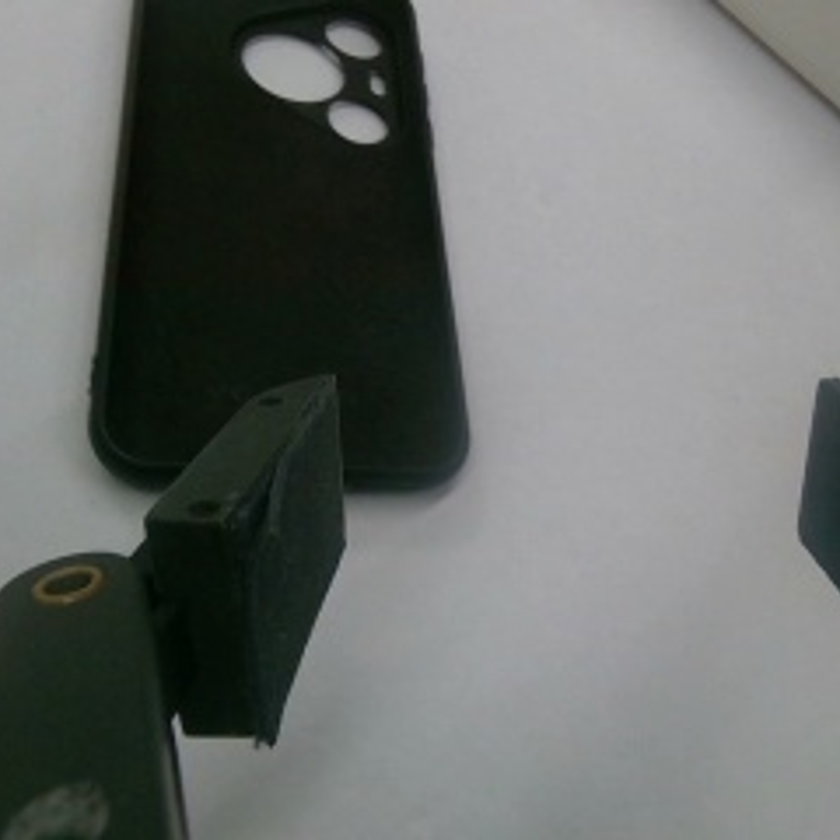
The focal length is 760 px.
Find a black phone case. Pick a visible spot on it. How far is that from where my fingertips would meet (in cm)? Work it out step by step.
Where the fingertips would meet: pixel (564, 434), depth: about 11.2 cm
Black phone case: pixel (278, 285), depth: about 18.3 cm
Forward = object depth - fingertip depth = 18.3 - 11.2 = 7.1 cm
Right of the fingertips: about -6.3 cm
Down from the fingertips: about -3.5 cm
Total distance = sqrt(forward^2 + right^2 + down^2) = sqrt(7.1^2 + (-6.3)^2 + (-3.5)^2) = 10.1 cm
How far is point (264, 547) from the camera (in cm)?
7.6
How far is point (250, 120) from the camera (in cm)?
20.4
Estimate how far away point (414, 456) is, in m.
0.174
